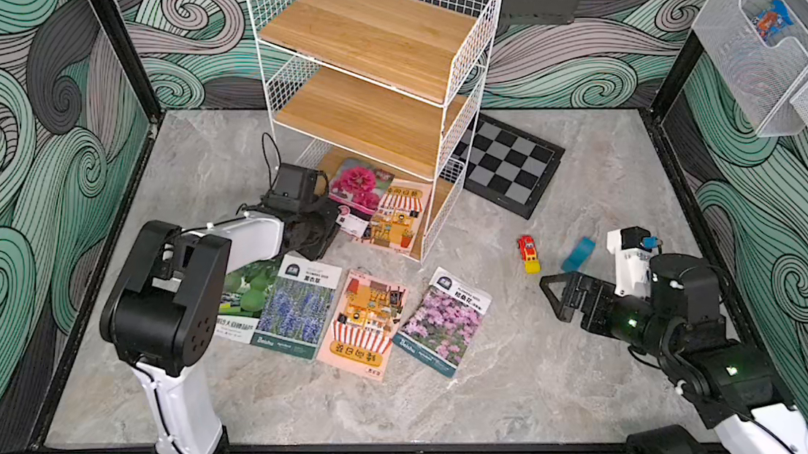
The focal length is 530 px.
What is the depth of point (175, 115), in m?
1.235
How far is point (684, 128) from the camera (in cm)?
118.7
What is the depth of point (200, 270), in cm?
51.9
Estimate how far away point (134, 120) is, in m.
1.202
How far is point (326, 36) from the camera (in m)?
0.761
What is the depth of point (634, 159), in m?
1.159
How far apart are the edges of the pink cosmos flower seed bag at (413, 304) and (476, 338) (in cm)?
11.8
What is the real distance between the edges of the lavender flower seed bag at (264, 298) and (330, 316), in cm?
12.2
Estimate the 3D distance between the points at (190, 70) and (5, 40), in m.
0.425
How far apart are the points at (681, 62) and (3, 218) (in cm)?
130.4
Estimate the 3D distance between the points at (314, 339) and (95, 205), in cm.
51.8
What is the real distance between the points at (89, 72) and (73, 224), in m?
0.293
